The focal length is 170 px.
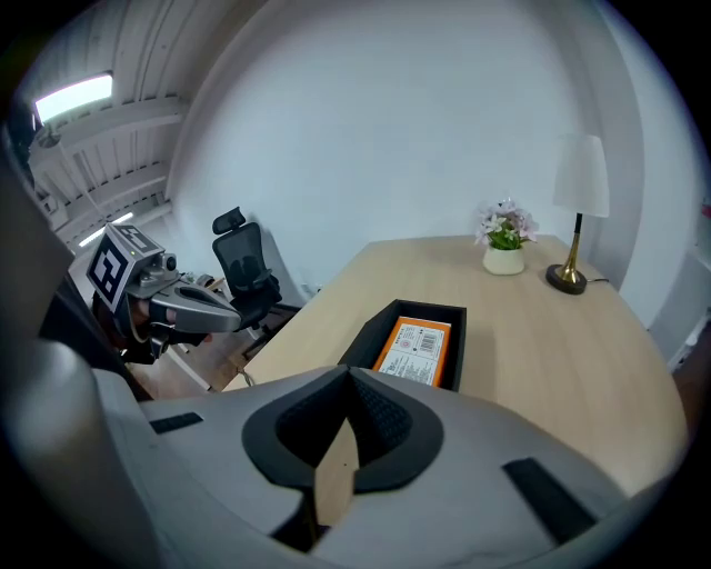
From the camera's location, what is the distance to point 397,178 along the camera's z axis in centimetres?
70.7

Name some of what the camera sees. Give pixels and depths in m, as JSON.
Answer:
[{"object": "container", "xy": [372, 346], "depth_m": 0.233}, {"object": "pack", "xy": [417, 346], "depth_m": 0.218}]

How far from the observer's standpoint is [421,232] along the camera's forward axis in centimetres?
80.2

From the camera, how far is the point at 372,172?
28.93 inches

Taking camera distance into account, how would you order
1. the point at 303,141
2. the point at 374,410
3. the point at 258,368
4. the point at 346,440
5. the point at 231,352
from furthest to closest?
the point at 231,352 → the point at 303,141 → the point at 258,368 → the point at 346,440 → the point at 374,410

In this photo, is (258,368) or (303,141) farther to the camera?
(303,141)

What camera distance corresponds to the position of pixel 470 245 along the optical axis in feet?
2.01

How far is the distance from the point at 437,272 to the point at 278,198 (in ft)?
3.58

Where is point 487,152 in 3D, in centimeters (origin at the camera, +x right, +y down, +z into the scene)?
(54.8, -54.9, 48.2)

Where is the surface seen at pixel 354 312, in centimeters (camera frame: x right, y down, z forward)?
(-0.2, 7.6, 44.3)

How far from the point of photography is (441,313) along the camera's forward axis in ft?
0.83

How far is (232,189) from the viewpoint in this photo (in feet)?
3.71

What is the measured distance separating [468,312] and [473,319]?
0.075ft

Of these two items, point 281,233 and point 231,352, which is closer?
point 281,233

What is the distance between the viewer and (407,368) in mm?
194

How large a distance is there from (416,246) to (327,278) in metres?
0.69

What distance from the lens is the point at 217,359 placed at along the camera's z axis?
4.666ft

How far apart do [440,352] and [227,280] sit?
138.9 cm
